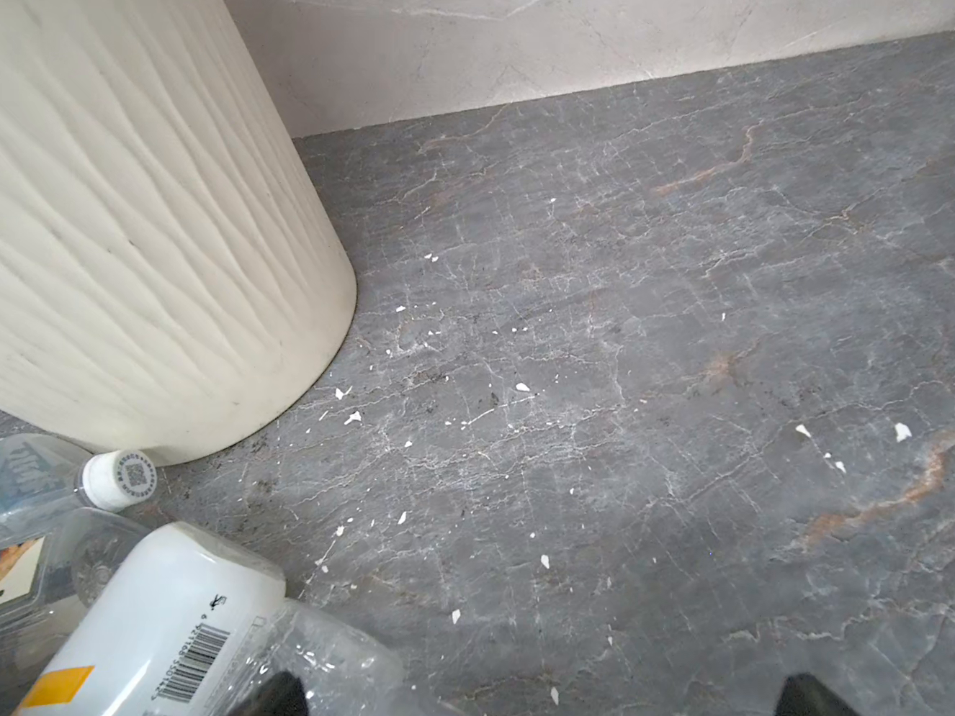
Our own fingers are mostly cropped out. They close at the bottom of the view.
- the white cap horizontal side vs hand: left
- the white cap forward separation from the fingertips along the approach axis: 16.6 centimetres
